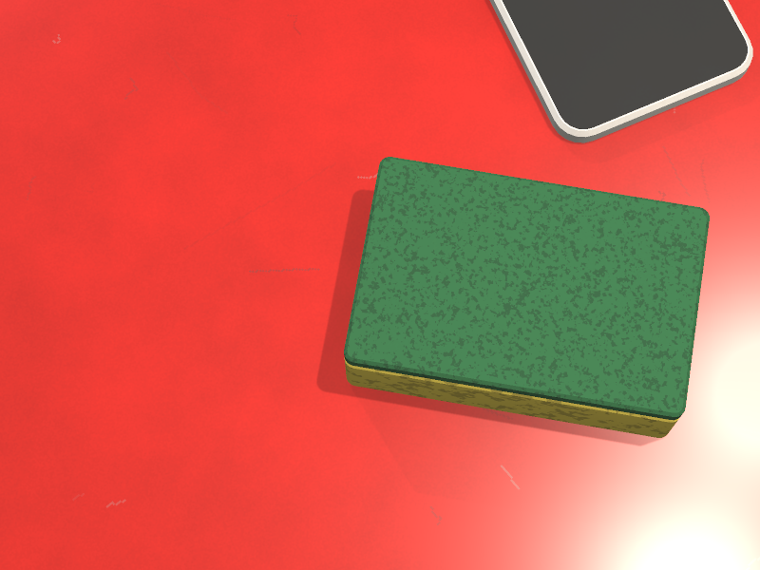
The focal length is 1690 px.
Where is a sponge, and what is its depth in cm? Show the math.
Pixel: (527, 297)
Endpoints: (359, 269), (695, 325)
Span in the image = √((695 − 359)² + (325 − 269)²) = 341 px
True span ≈ 10.1 cm
Distance = focal length × true span / span in the image = 1690 × 10.1 / 341 = 50.1 cm
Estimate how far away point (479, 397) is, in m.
0.509
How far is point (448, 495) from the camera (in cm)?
51.5
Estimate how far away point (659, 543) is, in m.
0.510
